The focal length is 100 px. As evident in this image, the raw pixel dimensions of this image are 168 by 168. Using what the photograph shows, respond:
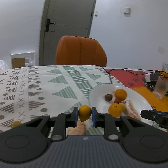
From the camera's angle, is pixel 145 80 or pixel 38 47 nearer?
pixel 145 80

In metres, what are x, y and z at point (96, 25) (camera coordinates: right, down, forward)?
(0.205, -1.000, 1.425)

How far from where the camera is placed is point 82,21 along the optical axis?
146.8 centimetres

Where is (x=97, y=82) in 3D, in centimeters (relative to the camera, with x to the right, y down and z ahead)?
(5.8, -0.5, 40.0)

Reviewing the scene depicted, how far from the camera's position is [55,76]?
38.6 centimetres

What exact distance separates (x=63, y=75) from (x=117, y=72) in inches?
14.01

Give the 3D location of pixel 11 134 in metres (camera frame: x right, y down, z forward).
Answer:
(-0.056, 0.038, 0.050)

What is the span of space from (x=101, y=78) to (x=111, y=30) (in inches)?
40.32

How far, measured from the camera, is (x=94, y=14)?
1.404 m

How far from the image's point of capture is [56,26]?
4.417 feet

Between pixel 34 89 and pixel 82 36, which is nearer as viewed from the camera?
pixel 34 89

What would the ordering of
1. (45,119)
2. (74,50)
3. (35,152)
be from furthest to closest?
1. (74,50)
2. (45,119)
3. (35,152)

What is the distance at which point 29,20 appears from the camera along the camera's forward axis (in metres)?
1.097

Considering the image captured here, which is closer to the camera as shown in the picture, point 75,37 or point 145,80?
point 145,80

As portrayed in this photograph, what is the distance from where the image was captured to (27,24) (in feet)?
3.680

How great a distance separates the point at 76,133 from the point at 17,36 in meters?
1.690

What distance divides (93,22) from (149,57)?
121.2 cm

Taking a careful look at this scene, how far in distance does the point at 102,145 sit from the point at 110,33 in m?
1.373

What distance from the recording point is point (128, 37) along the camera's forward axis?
90.4cm

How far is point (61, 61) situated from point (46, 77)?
31.9cm

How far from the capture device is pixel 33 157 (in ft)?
0.117

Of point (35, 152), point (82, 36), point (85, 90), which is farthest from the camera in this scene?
point (82, 36)

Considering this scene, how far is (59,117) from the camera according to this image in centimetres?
9.0
